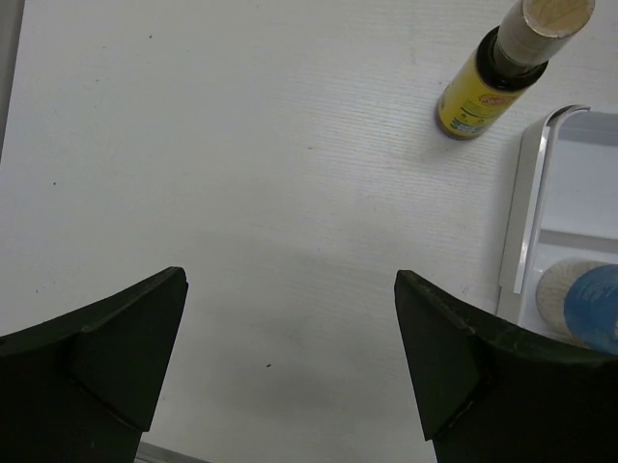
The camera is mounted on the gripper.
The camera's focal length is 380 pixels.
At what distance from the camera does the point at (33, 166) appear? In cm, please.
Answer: 36 centimetres
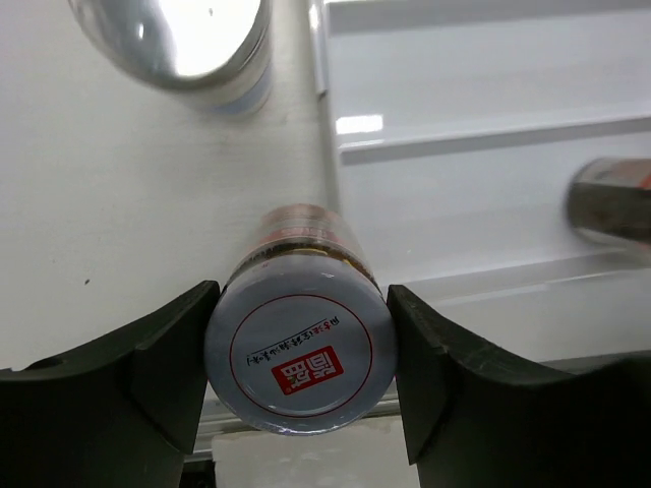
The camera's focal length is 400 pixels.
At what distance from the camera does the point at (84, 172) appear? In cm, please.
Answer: 26 centimetres
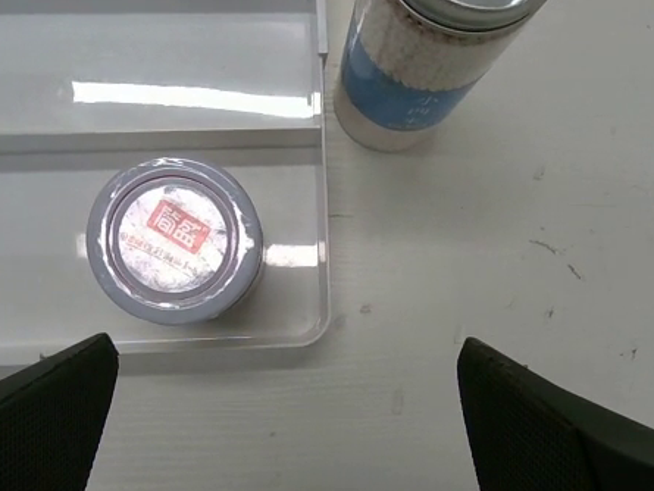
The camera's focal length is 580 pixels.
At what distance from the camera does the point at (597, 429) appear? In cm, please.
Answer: 9 centimetres
